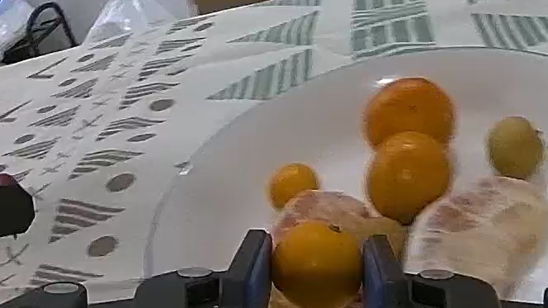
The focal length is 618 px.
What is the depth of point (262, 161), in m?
0.290
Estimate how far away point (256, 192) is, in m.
0.280
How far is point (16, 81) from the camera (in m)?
0.569
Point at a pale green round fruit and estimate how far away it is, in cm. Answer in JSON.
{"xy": [515, 146], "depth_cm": 24.9}
